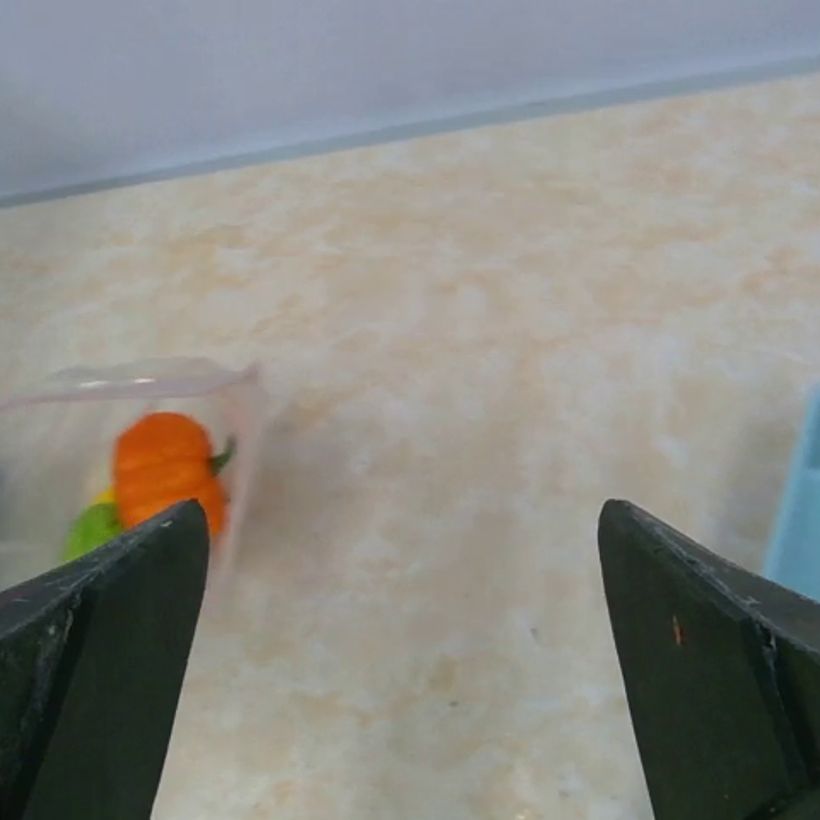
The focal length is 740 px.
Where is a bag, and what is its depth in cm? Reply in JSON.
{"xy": [40, 429], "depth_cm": 59.4}
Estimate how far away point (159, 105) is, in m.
0.651
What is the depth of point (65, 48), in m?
0.604
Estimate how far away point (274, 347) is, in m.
0.561
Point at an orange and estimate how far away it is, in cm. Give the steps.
Position in the image: (163, 467)
Edge pixels: (111, 476), (217, 476)
Span in pixels = 217 - 111 = 106 px
True span ≈ 5.8 cm
Distance = focal length × true span / span in pixels = 740 × 5.8 / 106 = 40.5 cm
